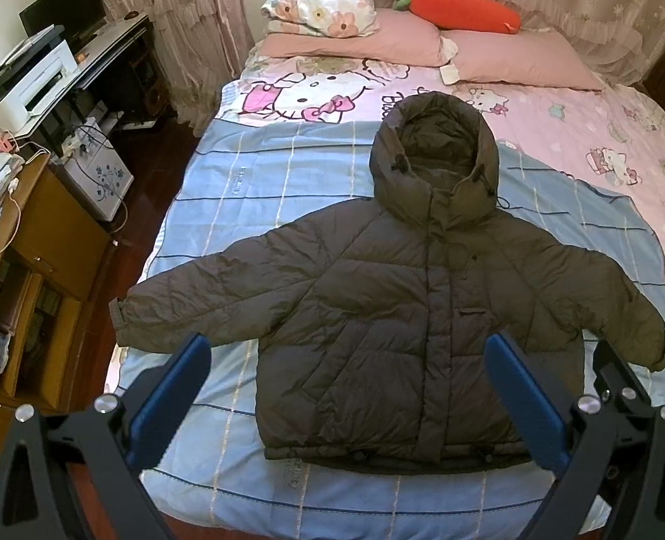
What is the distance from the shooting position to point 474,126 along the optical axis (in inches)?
24.05

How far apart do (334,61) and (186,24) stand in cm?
74.6

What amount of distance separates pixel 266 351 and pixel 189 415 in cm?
19.5

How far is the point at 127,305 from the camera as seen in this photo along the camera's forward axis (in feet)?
1.903

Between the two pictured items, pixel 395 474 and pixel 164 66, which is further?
pixel 164 66

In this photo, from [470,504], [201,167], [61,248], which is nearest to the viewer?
[470,504]

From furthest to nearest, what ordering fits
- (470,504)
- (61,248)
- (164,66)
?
(164,66) → (61,248) → (470,504)

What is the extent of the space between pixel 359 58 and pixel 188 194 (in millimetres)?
727

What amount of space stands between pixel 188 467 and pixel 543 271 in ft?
2.494

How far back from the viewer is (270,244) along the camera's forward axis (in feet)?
2.079

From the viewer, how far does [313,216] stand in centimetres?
65.5

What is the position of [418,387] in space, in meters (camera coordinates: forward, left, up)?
(0.509, -0.138, -0.193)

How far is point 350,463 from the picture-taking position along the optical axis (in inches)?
18.70

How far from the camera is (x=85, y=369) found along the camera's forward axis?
106.3 centimetres

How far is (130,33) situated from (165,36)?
0.588 ft

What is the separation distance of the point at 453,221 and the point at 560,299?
265 millimetres

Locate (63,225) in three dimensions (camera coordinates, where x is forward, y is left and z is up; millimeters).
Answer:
(953, 1018, 139)

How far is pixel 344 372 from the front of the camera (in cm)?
52.5

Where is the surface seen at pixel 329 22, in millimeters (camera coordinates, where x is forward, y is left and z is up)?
(866, 18, 795)

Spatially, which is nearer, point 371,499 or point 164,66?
point 371,499

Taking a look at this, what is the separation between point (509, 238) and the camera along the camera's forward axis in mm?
606

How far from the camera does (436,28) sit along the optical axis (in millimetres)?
962

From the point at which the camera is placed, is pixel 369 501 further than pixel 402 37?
No
